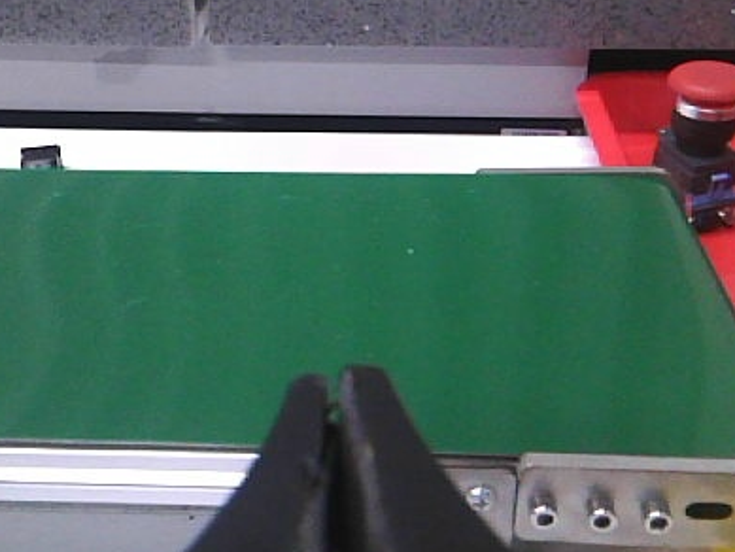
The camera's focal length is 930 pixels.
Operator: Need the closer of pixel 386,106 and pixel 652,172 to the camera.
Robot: Pixel 652,172.
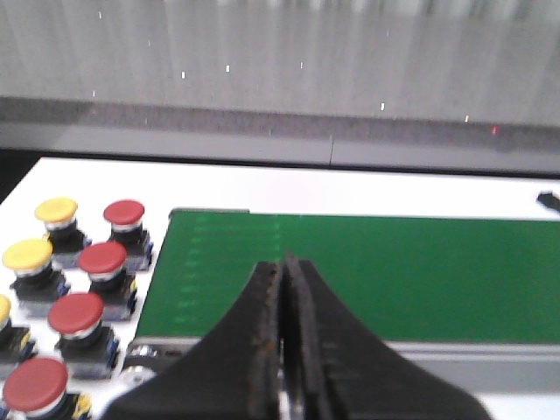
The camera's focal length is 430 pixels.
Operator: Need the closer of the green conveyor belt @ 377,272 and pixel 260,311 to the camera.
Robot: Pixel 260,311.
